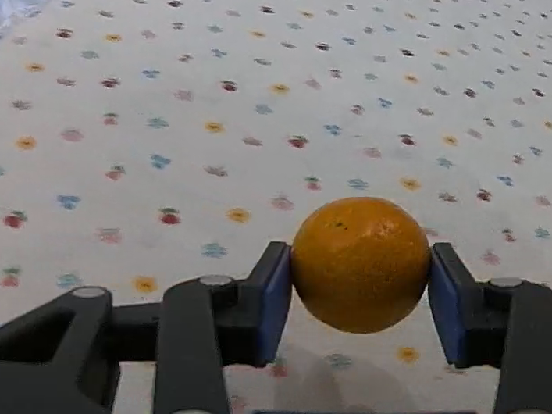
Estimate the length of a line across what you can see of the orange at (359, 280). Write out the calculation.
True size ≈ 3.5 cm
Edges: (359, 197), (359, 333)
Apparent size = 333 - 197 = 136 px
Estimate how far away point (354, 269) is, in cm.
13.5
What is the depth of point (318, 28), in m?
0.345
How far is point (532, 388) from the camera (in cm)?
6.9
